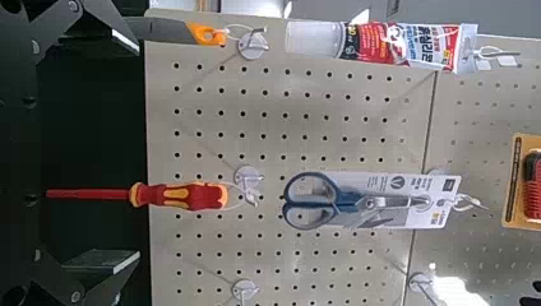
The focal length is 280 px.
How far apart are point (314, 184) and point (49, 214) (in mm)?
363

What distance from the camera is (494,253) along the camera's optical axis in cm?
45.5

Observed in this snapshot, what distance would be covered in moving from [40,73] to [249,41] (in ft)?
0.875

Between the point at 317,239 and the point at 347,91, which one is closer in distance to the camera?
the point at 347,91

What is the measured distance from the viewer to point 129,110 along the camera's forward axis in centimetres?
36.7

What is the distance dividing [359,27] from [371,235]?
30.1 cm

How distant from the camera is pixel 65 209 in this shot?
0.379 metres

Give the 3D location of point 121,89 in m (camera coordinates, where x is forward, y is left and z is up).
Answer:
(0.361, 0.197, 0.087)

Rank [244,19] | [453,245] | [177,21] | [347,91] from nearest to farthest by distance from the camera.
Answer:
1. [177,21]
2. [244,19]
3. [347,91]
4. [453,245]

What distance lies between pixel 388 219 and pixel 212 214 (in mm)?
232

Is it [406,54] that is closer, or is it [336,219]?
[406,54]

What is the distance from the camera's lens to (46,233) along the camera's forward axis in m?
0.381

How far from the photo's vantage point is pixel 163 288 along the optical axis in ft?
1.318

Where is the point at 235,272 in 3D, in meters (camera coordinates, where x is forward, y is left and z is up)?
(0.410, 0.055, -0.173)

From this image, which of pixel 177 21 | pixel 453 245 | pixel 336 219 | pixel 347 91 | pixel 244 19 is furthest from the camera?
pixel 453 245

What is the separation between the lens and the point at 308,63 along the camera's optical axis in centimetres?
37.1

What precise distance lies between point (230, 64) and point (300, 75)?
0.094m

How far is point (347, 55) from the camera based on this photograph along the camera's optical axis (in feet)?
0.926

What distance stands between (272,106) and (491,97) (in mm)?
328

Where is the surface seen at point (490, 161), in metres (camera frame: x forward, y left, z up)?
(0.425, -0.338, -0.008)

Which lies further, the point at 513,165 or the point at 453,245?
the point at 453,245

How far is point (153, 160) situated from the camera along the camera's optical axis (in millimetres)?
370

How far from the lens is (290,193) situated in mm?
309
